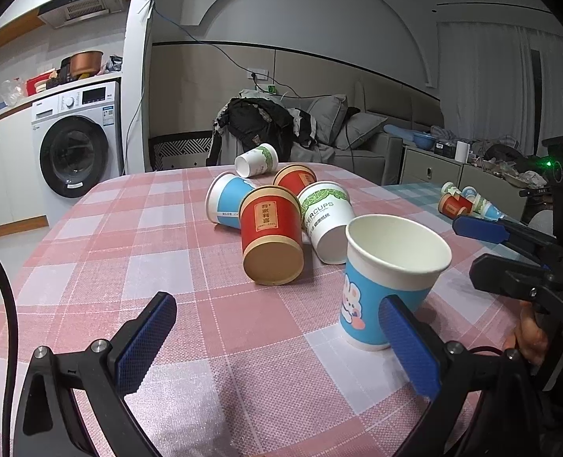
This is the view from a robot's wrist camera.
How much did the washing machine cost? Can't tell from the photo.
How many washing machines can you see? I can see one washing machine.
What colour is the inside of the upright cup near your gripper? Creamy white.
Say how far the spot at pixel 160,124 is from the spot at 134,253. Answer in centimeters. Just the number. 185.4
Does the spot at pixel 438,319 sit beyond the 30 centimetres mark from the camera? Yes or no? no
Tell me the distance from the viewpoint to the spot at pixel 429,320. Answer in centimeters. Just the number. 20.7
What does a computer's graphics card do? It processes and produces the images shown on the screen.
